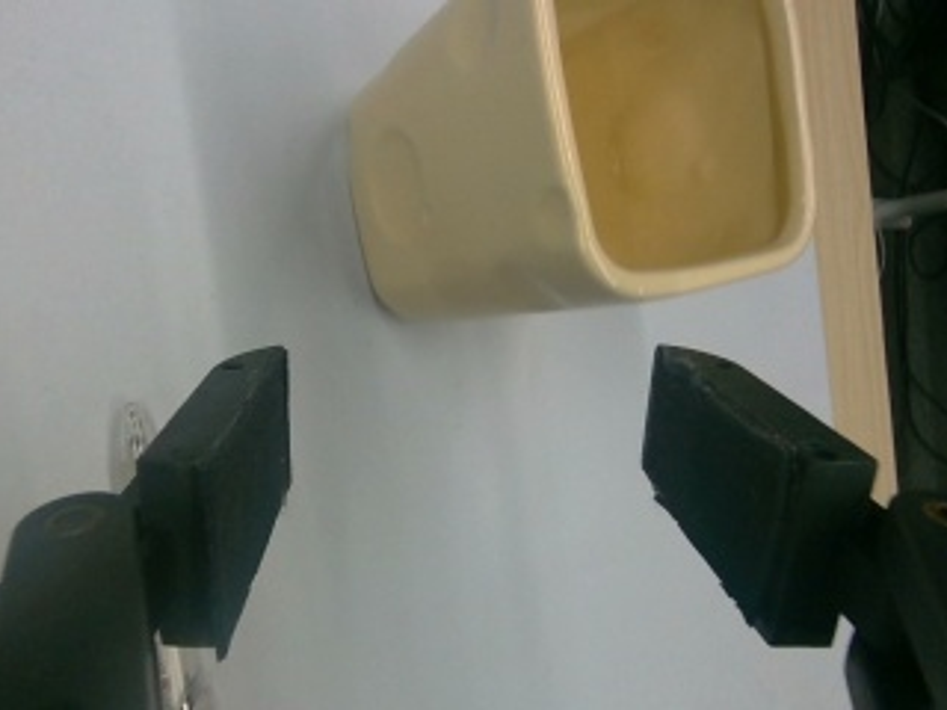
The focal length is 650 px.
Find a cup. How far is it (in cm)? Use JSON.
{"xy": [554, 164], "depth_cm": 12.5}
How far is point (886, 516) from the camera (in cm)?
6.5
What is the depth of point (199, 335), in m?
0.200
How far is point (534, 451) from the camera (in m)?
0.256
